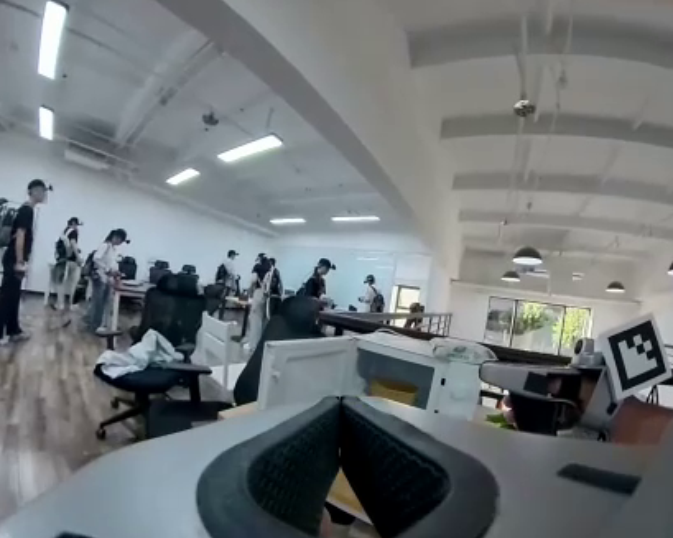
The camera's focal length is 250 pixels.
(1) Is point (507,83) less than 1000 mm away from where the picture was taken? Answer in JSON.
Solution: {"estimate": false}
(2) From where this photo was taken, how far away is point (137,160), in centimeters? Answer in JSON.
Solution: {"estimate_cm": 411.4}
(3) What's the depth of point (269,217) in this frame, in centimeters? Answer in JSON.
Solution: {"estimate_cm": 648.6}
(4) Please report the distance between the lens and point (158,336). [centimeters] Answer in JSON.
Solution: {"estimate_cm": 152.2}
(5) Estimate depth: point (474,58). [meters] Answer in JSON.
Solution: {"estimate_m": 1.777}
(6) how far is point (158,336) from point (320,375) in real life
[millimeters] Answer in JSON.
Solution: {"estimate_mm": 1457}
